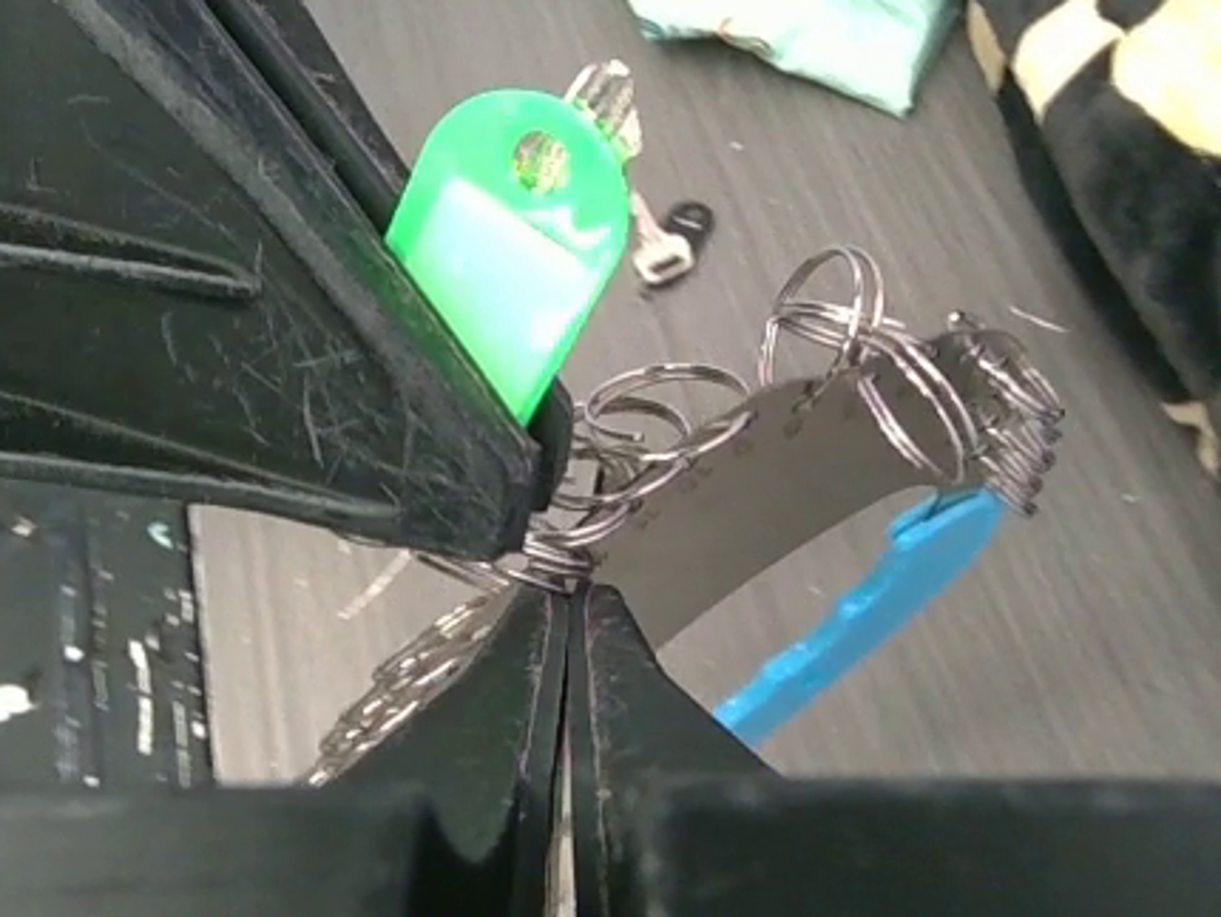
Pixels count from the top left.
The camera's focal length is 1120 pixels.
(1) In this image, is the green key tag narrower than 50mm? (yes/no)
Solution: yes
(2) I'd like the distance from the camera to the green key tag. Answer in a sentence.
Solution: That's 109mm.
